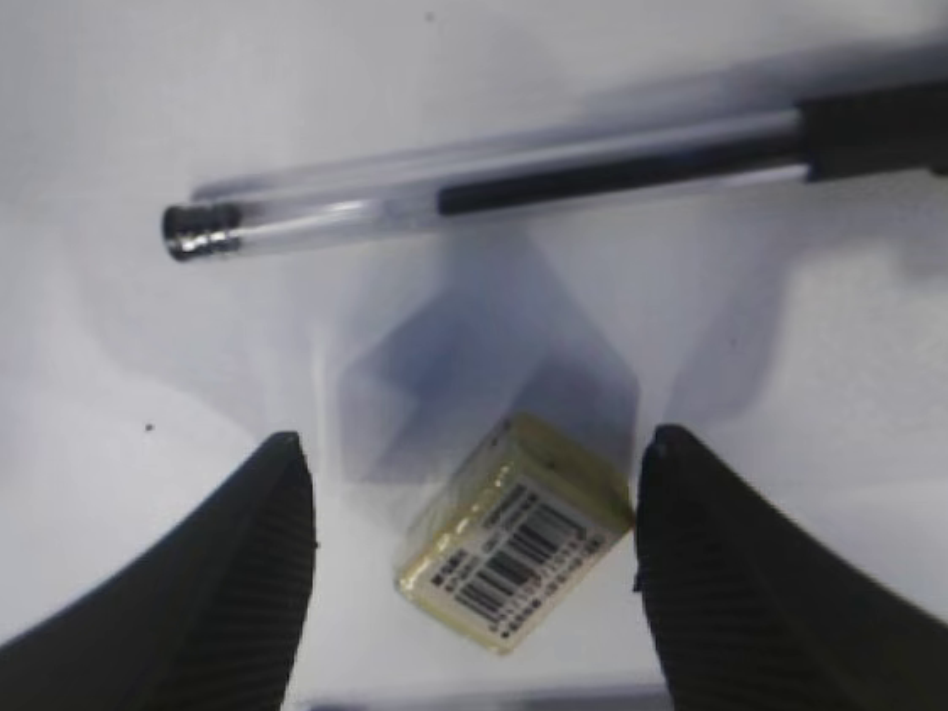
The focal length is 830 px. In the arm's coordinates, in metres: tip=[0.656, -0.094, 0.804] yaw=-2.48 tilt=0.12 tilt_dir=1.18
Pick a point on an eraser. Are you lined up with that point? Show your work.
Eraser: at (512, 532)
Going straight down, the gripper lands at: (468, 451)
Gap right in the image ~ 0.007 m
Gap up in the image ~ -0.009 m
Image right, in the arm's axes = (cos(yaw), sin(yaw)) = (cos(-2.48), sin(-2.48)) = (-0.789, -0.614)
Image up, in the arm's axes = (-sin(yaw), cos(yaw)) = (0.614, -0.789)
Move = gap right * image right + gap up * image up = 0.007 * (-0.789, -0.614) + (-0.009) * (0.614, -0.789) = (-0.011, 0.003) m
Target = tip + move = (0.656, -0.094) + (-0.011, 0.003) = (0.645, -0.091) m
Length of the move = sqrt((-0.011)**2 + 0.003**2) = 0.011 m
Lined up (within 0.02 m)? 0.011 < 0.02, so yes
